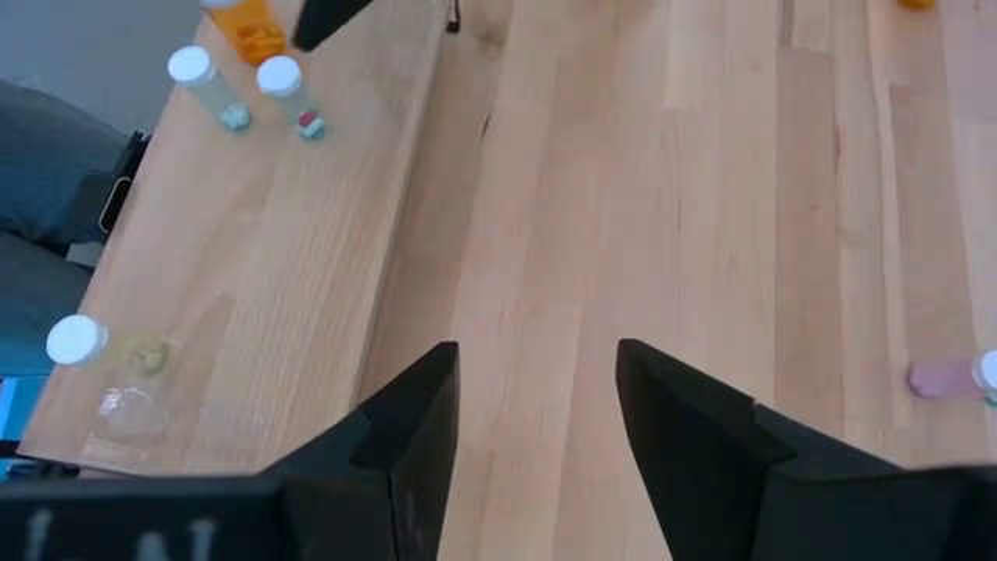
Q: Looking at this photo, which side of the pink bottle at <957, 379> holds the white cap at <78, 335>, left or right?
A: left
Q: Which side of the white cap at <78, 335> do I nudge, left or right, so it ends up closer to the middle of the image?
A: left
